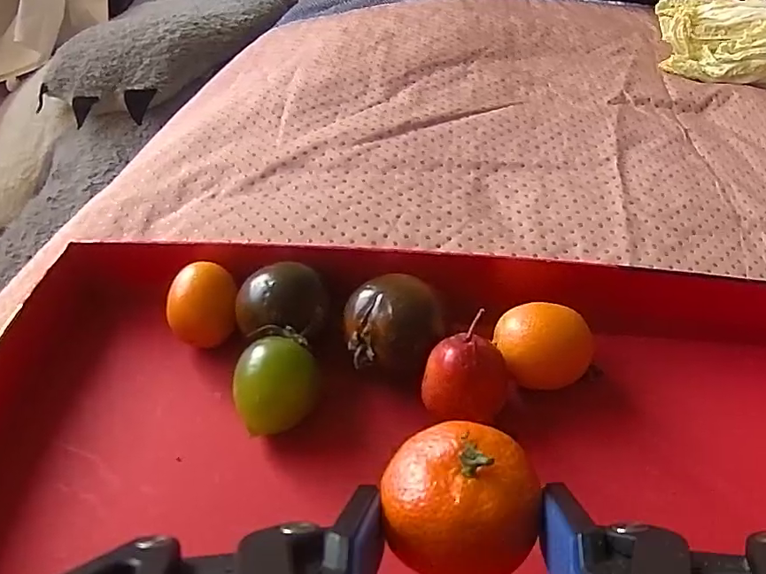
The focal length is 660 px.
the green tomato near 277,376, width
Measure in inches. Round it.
1 inch
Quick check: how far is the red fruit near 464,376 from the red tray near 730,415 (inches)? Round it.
4 inches
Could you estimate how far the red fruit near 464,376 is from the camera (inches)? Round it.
9 inches
